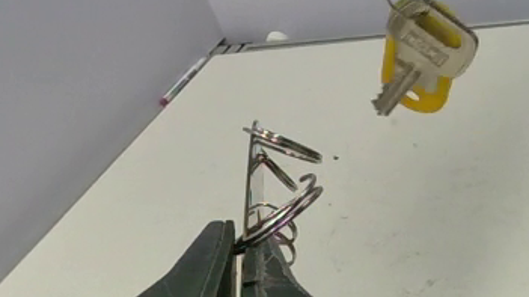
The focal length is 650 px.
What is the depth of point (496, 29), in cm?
77.5
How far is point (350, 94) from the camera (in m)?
0.79
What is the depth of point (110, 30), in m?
0.93
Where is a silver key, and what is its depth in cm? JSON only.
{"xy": [430, 61], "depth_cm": 18.0}
